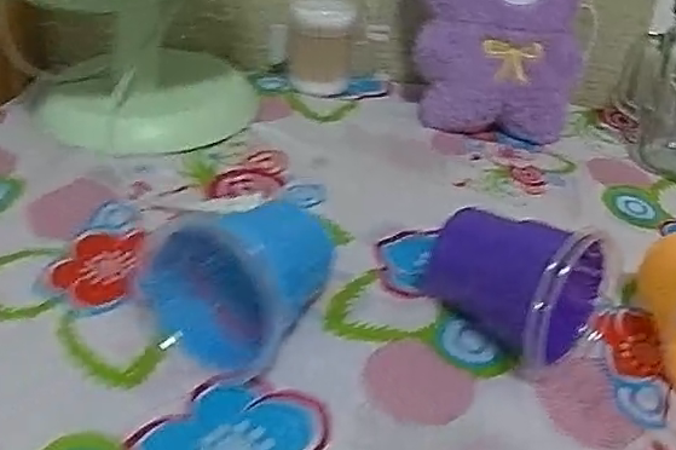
In terms of the image's left and right, which way does the blue cup at pixel (223, 316) go to reach the purple cup at pixel (525, 283)? right
Considering the gripper fingers open to 8cm, is the purple cup at pixel (525, 283) too wide to fit between them? Answer yes or no. no
